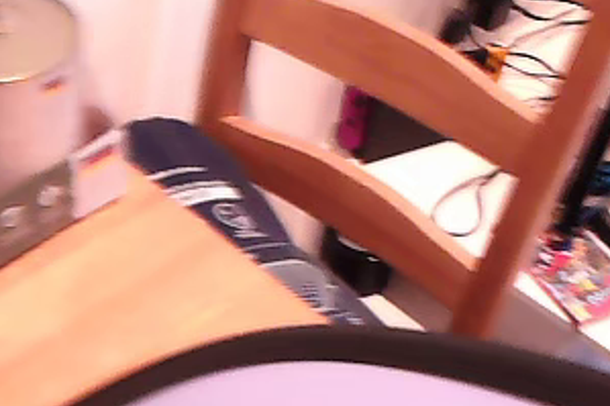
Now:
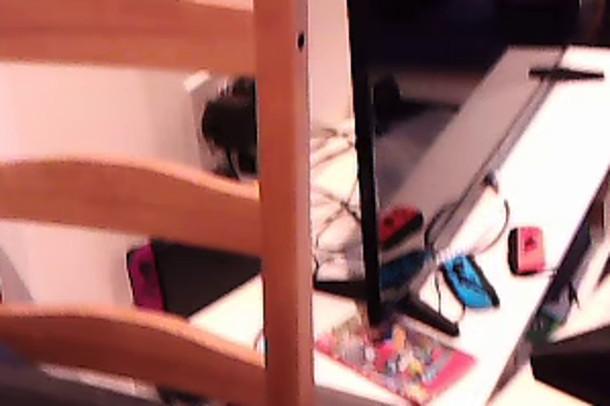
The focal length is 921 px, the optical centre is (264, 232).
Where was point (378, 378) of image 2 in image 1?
[545, 283]
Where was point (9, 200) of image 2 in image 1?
[282, 30]
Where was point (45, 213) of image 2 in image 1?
[313, 53]
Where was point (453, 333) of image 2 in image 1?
out of view
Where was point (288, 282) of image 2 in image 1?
[533, 205]
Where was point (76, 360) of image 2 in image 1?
[291, 194]
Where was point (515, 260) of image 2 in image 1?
out of view
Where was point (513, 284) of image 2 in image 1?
out of view
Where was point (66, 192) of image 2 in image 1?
[341, 42]
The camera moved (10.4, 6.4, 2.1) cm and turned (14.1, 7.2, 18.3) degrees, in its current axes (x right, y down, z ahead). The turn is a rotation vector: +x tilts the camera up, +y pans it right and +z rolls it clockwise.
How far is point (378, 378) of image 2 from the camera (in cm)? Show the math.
Same point in image 1: (545, 283)
Lens distortion: small
Without the rotation = (545, 283) rotated by (-14.1, -7.2, -18.3) degrees = (469, 434)
Disparity in x = 469 - 378 = 91 px
Pixels from centre = 469 - 264 = 205 px
Depth = (focal length * move right - pixels from centre * move ahead) / disparity = (921 * 10.4 - 205 * 2.1) / 91 = (9578.4 - 430.5) / 91 = 9147.9 / 91 = 100.5 cm
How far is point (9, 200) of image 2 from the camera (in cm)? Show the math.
Same point in image 1: (282, 30)
Lens distortion: small
Without the rotation = (282, 30) rotated by (-14.1, -7.2, -18.3) degrees = (140, 278)
Disparity in x = 140 - 9 = 131 px
Pixels from centre = 140 - 264 = -124 px
Depth = (focal length * move right - pixels from centre * move ahead) / disparity = (921 * 10.4 - (-124) * 2.1) / 131 = (9578.4 - (-260.4)) / 131 = 9838.8 / 131 = 75.1 cm
